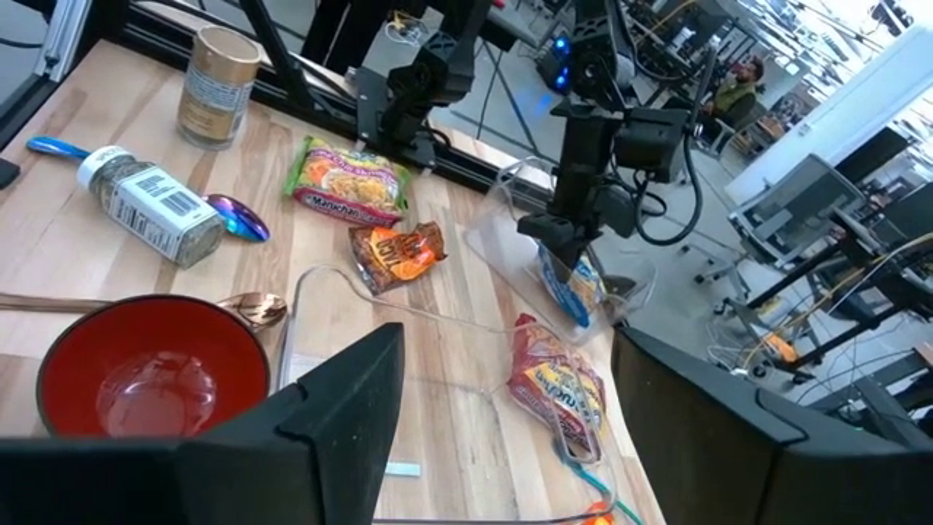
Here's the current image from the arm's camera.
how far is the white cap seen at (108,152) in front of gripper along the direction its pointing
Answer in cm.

29.1

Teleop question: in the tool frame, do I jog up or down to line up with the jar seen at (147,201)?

down

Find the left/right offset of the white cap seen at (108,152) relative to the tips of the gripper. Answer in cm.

30.1 to the left

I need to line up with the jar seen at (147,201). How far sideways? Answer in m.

0.264 to the left

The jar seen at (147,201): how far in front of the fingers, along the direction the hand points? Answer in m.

0.270

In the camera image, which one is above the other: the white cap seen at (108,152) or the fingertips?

the white cap seen at (108,152)

